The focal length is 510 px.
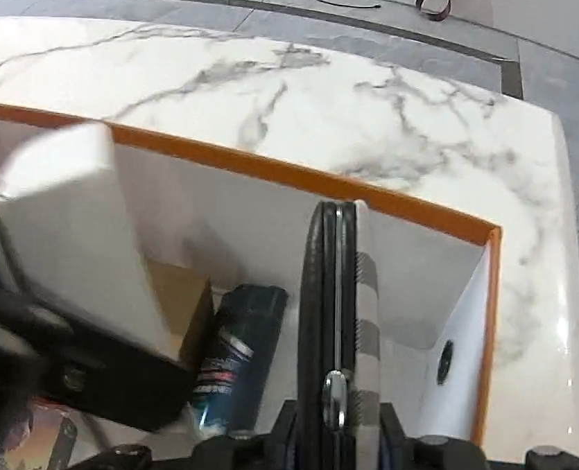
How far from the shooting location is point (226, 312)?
27.5cm

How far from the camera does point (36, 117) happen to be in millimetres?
254

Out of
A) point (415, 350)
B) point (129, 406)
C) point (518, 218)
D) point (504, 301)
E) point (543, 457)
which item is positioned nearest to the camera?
point (543, 457)

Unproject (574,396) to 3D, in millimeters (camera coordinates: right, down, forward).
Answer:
(179, 100, 282)

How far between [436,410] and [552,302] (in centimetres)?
15.1

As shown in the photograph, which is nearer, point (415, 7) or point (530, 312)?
point (530, 312)

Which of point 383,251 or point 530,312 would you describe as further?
point 530,312

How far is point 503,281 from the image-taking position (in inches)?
13.41

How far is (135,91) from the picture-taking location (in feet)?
1.52

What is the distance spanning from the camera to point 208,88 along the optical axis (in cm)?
46.8

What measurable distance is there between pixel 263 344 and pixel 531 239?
0.758ft

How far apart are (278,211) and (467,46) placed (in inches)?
54.56

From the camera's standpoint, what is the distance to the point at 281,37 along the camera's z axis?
1.36m

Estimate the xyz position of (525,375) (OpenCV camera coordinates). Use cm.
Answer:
(14.6, 8.6, 29.2)

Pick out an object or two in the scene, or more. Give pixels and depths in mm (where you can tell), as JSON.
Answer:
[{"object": "white marble table", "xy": [277, 103], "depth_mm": 456}, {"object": "printed flat box", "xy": [21, 456], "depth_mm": 221}, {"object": "thin black zip case", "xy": [331, 310], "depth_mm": 108}, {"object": "dark blue bottle", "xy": [236, 352], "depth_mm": 258}, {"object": "white carton", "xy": [70, 199]}]

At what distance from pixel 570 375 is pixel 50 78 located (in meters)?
0.53

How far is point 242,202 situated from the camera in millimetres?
252

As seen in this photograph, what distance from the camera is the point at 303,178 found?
229mm
